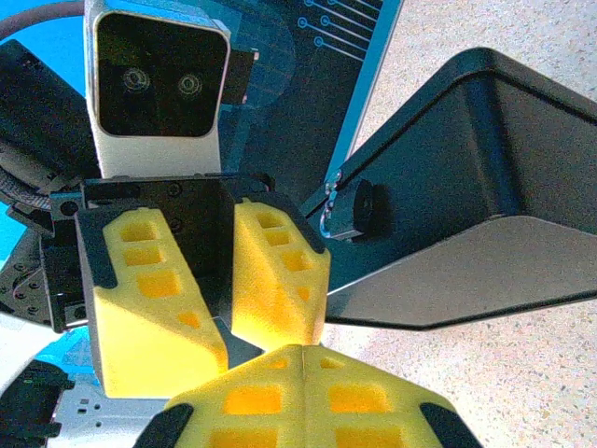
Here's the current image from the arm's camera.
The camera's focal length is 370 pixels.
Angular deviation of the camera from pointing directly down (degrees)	70
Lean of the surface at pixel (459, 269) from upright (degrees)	4
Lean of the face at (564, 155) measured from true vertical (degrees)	3
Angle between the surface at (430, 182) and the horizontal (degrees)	4
